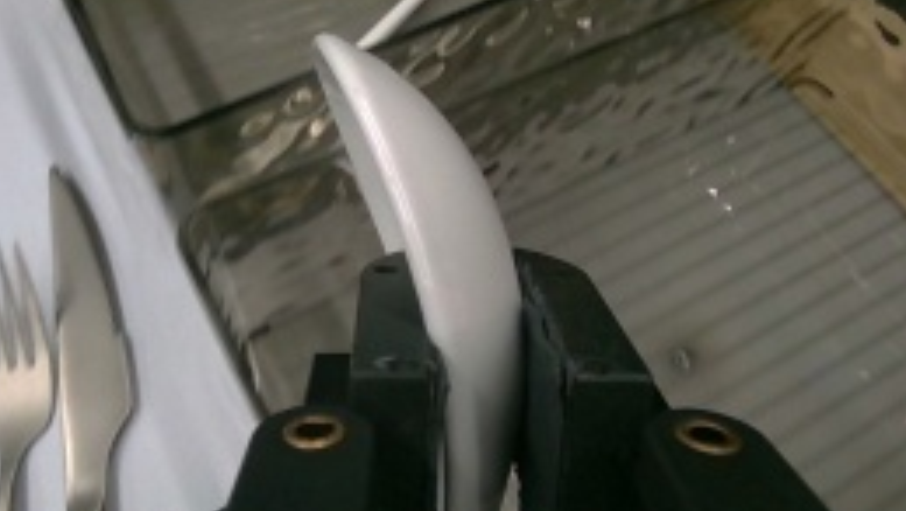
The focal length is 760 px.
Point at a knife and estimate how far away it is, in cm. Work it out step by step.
Pixel: (96, 369)
Edge pixels: (61, 350), (127, 347)
Size in pixels = sqrt((127 - 61)^2 + (350 - 347)^2) = 66 px
Physical size ≈ 2.1 cm
Depth = focal length * physical size / size in pixels = 760 * 2.1 / 66 = 24.2 cm
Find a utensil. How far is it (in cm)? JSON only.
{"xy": [8, 348], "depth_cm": 24.6}
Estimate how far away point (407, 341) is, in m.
0.080
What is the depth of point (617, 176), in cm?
28.1
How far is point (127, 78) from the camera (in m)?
0.299
